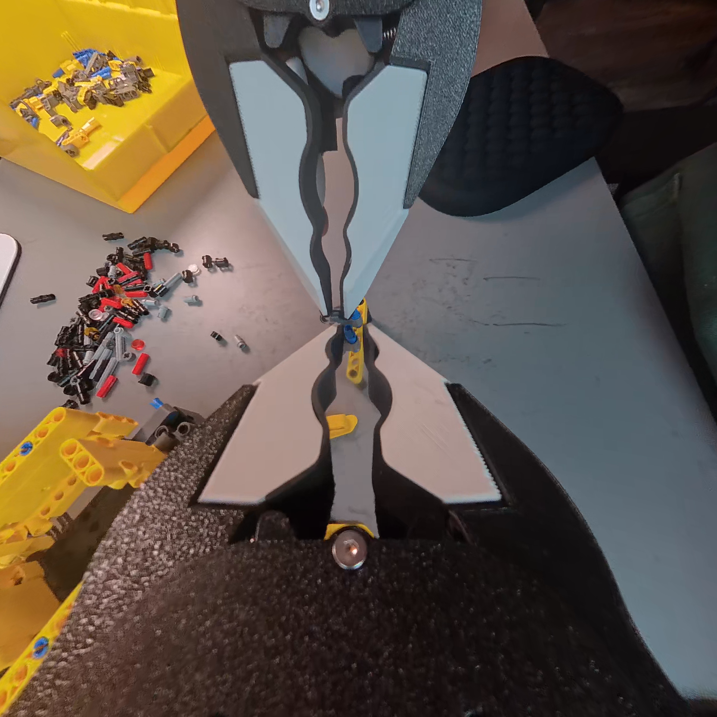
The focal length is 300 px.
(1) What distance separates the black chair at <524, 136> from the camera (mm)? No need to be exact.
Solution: Approx. 234 millimetres
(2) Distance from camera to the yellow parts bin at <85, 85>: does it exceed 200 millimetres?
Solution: Yep
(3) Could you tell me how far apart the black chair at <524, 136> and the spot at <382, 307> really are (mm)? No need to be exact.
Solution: Approx. 178 millimetres
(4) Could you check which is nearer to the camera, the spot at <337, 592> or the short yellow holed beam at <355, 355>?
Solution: The spot at <337, 592>
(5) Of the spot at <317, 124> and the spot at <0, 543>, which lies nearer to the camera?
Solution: The spot at <317, 124>
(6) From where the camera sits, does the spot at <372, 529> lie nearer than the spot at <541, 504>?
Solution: Nope
